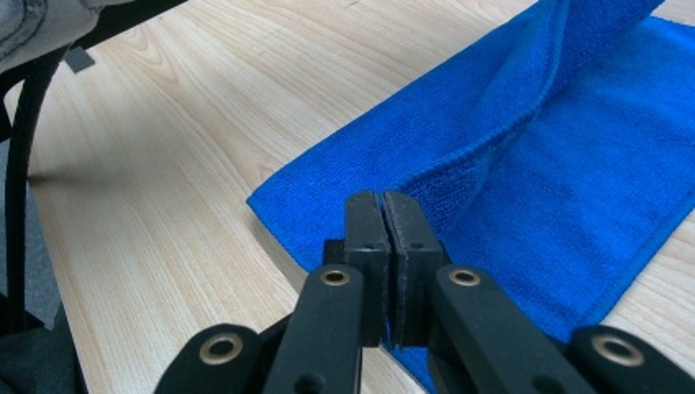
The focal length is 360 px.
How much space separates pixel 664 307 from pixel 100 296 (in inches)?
10.43

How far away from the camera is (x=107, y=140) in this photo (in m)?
0.27

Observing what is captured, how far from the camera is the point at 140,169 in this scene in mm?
242

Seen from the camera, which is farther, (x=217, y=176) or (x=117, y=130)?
(x=117, y=130)

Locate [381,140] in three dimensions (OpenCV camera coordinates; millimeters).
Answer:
(21, -34, 218)

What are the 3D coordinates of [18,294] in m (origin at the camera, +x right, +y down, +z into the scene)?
(-0.283, 0.085, 0.305)

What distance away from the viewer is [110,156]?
256mm

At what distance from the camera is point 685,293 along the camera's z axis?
14.7 cm

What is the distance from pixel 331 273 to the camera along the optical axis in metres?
0.07

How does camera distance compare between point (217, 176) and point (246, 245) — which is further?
point (217, 176)

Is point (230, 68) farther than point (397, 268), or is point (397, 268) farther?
point (230, 68)

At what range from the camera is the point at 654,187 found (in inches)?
6.77

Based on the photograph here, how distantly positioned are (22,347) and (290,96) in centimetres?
28.0

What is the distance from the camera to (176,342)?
168mm

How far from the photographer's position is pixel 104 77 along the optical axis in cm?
32.2

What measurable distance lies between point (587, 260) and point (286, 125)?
0.19 m

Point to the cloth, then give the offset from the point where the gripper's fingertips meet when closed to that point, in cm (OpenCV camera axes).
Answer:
(556, 164), offset (10.3, -2.3, 7.7)

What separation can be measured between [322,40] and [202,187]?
0.545 ft
